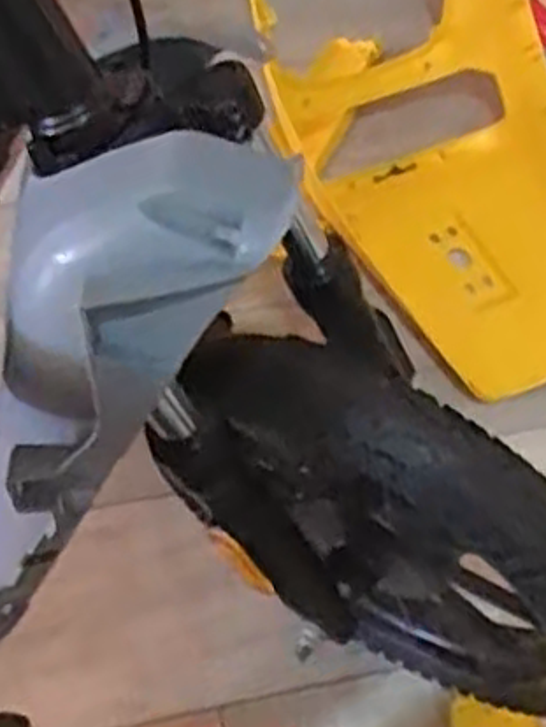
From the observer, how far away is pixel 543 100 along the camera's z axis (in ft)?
3.751

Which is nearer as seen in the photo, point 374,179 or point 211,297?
point 211,297

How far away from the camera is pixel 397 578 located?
754 millimetres

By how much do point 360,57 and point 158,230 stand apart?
3.033 feet

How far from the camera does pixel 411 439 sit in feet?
1.944

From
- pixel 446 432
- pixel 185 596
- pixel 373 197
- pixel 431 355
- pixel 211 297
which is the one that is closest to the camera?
pixel 211 297

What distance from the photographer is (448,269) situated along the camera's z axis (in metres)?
1.149

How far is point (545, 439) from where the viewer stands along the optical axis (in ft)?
3.344

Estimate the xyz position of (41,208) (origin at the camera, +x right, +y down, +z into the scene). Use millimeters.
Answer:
(-116, -78, 523)

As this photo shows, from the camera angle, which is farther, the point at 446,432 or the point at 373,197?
the point at 373,197

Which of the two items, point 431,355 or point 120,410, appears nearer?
point 120,410

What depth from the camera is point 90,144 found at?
0.535m

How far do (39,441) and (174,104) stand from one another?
7.79 inches

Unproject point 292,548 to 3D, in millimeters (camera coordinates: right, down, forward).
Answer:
(13, 115, 671)

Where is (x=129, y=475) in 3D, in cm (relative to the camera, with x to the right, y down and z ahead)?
(-12.8, 9.8, 95.3)

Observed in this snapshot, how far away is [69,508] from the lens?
1.864ft

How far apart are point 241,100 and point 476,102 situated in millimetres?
692

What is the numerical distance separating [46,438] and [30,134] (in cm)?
15.5

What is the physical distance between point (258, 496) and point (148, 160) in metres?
0.234

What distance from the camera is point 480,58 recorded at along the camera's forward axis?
3.888 ft

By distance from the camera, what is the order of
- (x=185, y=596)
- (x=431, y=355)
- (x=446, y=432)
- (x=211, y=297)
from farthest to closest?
(x=431, y=355) → (x=185, y=596) → (x=446, y=432) → (x=211, y=297)

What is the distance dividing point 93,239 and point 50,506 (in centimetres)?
15.0

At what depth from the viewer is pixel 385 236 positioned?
1156 mm
